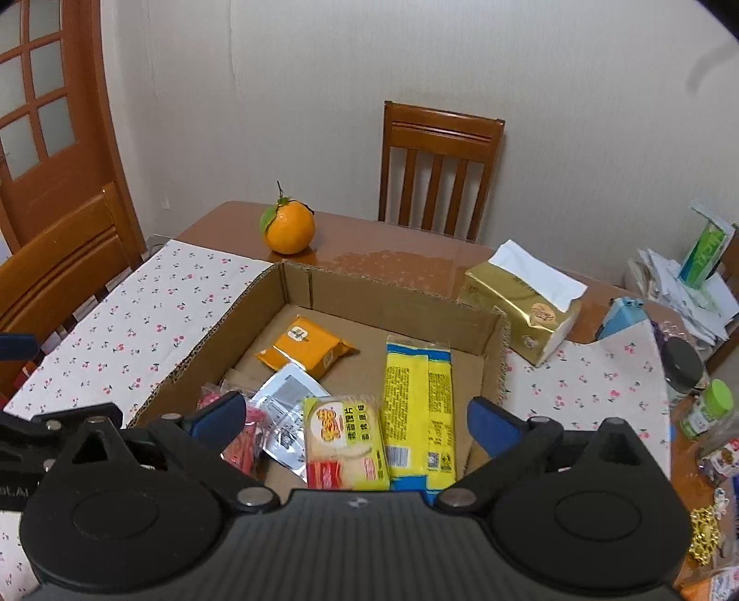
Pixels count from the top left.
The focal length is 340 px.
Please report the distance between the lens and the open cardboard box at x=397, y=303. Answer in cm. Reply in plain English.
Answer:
From the lens, the open cardboard box at x=397, y=303 is about 35.9 cm away.
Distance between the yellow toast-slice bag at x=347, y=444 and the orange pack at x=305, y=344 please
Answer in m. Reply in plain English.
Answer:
Between the yellow toast-slice bag at x=347, y=444 and the orange pack at x=305, y=344, the distance is 0.112 m.
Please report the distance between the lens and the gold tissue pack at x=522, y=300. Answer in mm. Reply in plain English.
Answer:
The gold tissue pack at x=522, y=300 sits 358 mm from the camera.
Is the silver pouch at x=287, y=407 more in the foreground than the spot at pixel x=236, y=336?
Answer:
Yes.
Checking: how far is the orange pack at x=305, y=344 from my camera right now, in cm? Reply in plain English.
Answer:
From the viewpoint of this photo, the orange pack at x=305, y=344 is 32.5 cm away.
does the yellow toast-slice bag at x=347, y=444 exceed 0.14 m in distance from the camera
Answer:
Yes.
